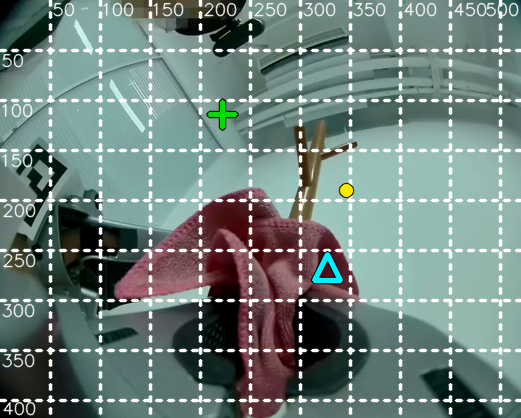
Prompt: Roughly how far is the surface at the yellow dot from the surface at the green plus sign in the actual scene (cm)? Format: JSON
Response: {"result_cm": 134.0}

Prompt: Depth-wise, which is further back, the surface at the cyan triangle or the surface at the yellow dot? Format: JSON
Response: {"result": "surface at the yellow dot"}

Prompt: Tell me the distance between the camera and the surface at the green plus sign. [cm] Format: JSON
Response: {"result_cm": 129.7}

